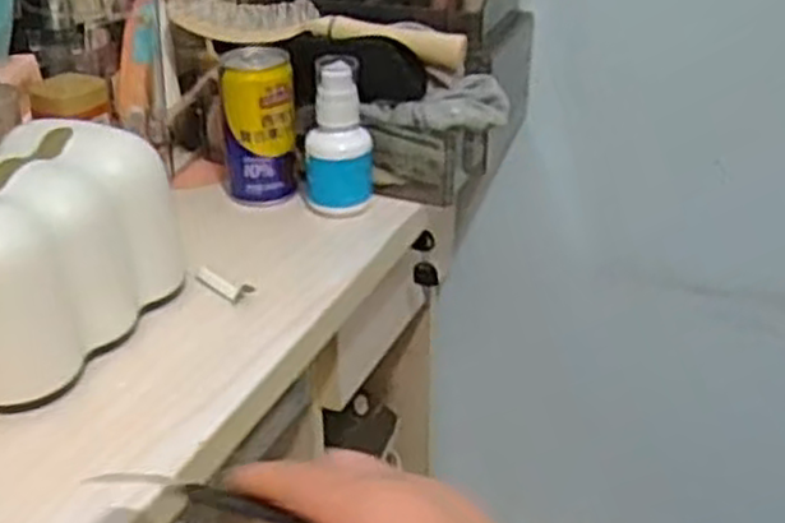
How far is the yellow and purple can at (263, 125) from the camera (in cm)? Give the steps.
Opposite edges: (253, 46), (264, 205)
Actual span ≈ 12.7 cm
Span in the image = √((264 - 253)² + (205 - 46)²) = 159 px
Focal length ≈ 950 px
Depth = focal length · actual span / span in the image = 950 · 12.7 / 159 = 75.9 cm
